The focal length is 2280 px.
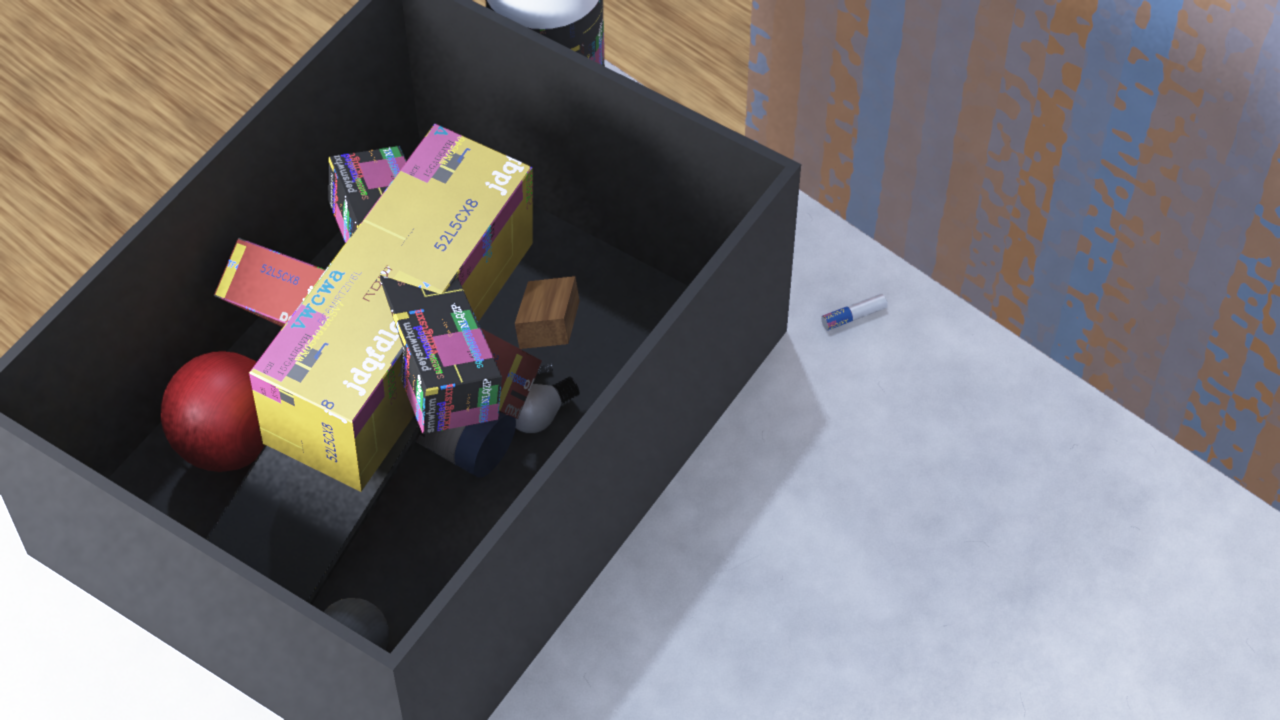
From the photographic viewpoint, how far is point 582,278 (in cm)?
151.3

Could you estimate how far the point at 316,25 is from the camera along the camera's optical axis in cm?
275.4

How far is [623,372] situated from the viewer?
126.7 centimetres

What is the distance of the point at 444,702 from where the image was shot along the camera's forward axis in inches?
49.37

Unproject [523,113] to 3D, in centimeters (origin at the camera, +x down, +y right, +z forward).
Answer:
(-15.9, -7.5, 147.5)

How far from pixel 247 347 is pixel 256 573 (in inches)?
12.42

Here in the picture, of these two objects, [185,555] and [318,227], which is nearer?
[185,555]

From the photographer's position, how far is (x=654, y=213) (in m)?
1.470

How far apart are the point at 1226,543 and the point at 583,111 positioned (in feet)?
1.570

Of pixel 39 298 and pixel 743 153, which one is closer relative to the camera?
pixel 743 153

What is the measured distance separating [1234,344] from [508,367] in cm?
66.9

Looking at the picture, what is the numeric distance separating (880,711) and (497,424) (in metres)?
0.289

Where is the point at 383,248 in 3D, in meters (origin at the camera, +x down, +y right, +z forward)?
(-0.064, -0.148, 1.318)

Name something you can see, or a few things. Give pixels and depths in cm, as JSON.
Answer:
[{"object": "battery", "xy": [854, 311], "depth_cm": 148.9}, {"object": "box", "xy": [347, 319], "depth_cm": 129.1}]

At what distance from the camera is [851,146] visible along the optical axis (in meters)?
1.940

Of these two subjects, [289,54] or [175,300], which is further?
[289,54]

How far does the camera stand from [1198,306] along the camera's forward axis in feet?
5.746

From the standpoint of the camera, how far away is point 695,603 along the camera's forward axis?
1.377 meters
